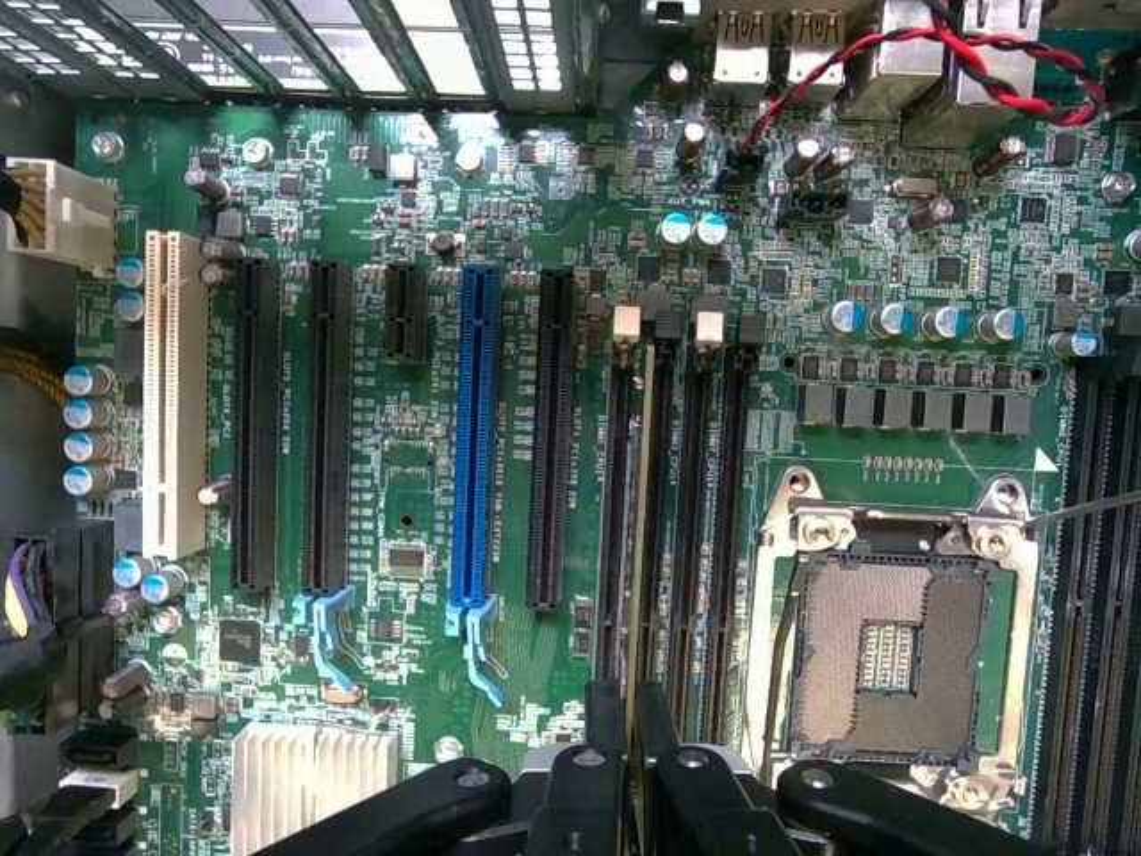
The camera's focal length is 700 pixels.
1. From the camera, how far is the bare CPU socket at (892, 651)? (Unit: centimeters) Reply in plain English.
The bare CPU socket at (892, 651) has a depth from the camera of 19.4 cm.
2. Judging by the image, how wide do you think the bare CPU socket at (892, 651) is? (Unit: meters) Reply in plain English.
The real-world width of the bare CPU socket at (892, 651) is close to 0.050 m.
